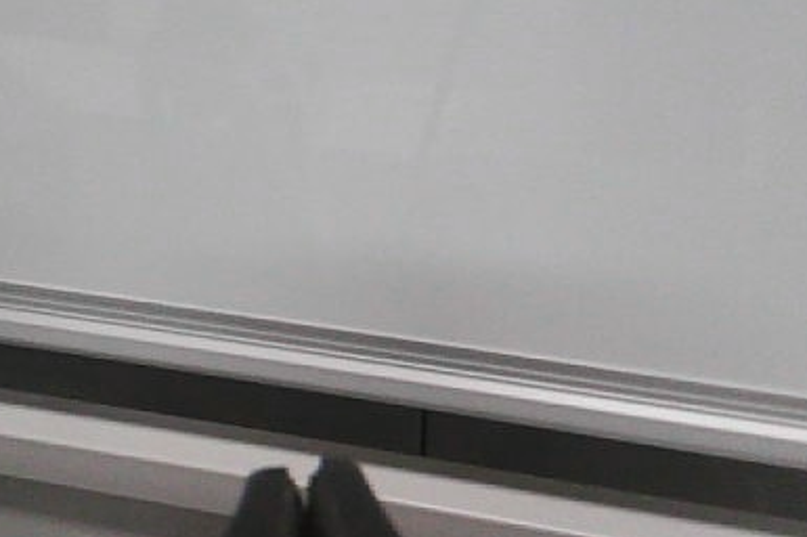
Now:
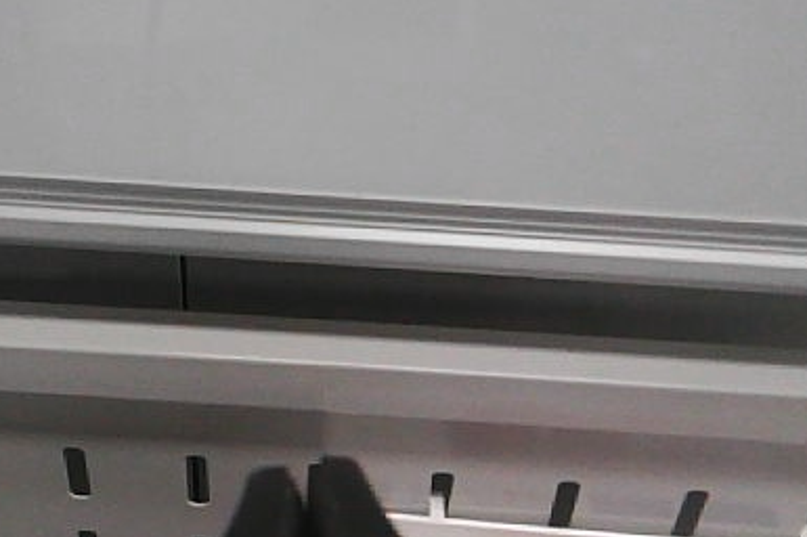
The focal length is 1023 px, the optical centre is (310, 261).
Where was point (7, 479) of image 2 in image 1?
out of view
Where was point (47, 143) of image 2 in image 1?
[336, 296]
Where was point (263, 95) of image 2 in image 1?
[554, 264]
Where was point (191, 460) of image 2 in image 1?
out of view
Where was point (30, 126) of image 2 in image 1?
[322, 280]
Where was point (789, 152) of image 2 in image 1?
out of view
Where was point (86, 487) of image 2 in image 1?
out of view
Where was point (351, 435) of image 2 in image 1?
out of view
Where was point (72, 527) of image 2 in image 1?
out of view
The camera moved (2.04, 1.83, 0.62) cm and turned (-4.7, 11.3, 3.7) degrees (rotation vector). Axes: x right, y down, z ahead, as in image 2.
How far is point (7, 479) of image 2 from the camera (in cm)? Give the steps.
Match in image 1: out of view, so can't triangulate
Depth ≈ 33.6 cm
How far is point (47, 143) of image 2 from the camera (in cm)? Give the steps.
Match in image 1: (336, 296)
Lens distortion: small
Without the rotation = (336, 296) rotated by (4.7, -11.3, -3.7) degrees = (132, 217)
Disparity in x = 132 - 47 = 85 px
Pixels from centre = 132 - 310 = -178 px
Depth = (focal length × move right - pixels from centre × move ahead) / disparity = (1023 × 2.04 - (-178) × 0.62) / 85 = (2086.92 - (-110.36)) / 85 = 2197.28 / 85 = 25.9 cm
